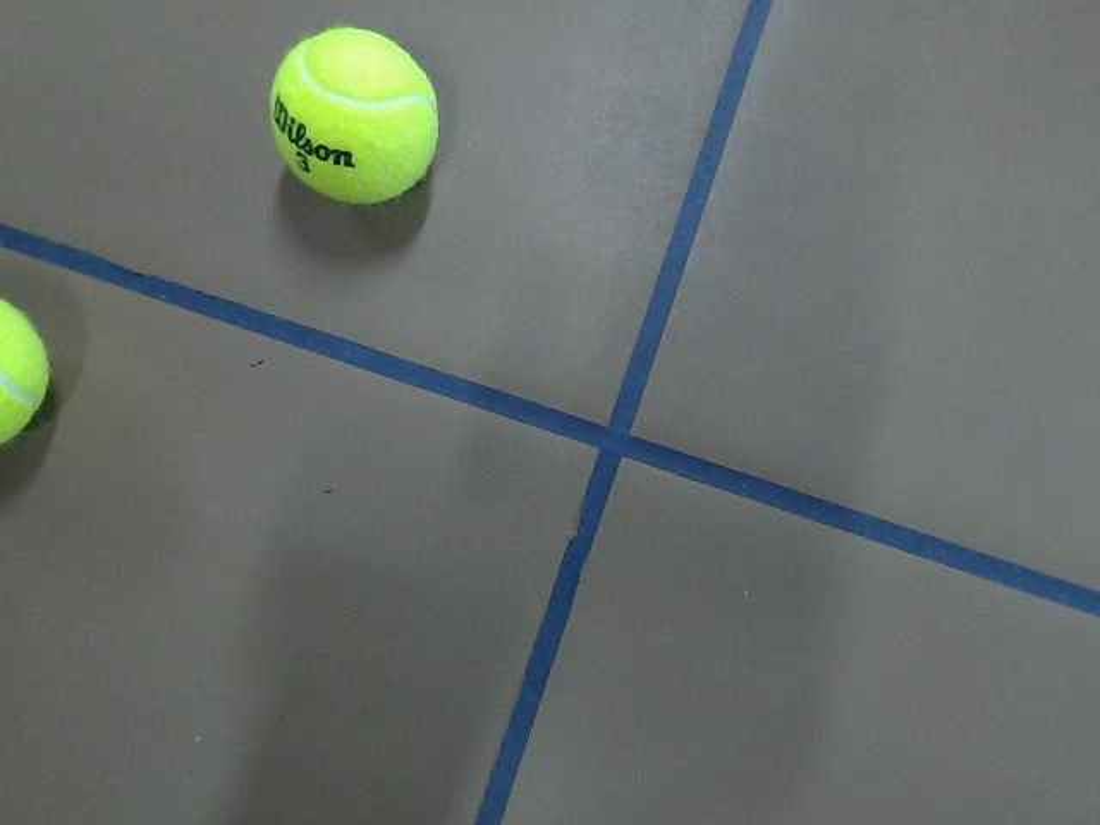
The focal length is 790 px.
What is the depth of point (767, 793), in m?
0.325
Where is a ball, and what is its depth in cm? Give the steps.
Pixel: (353, 102)
Edges: (272, 116), (437, 116)
Apparent size = 437 − 272 = 165 px
Actual size ≈ 6.4 cm
Depth = focal length × actual size ÷ apparent size = 790 × 6.4 ÷ 165 = 30.6 cm
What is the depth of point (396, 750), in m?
0.327
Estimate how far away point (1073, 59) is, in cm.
37.5
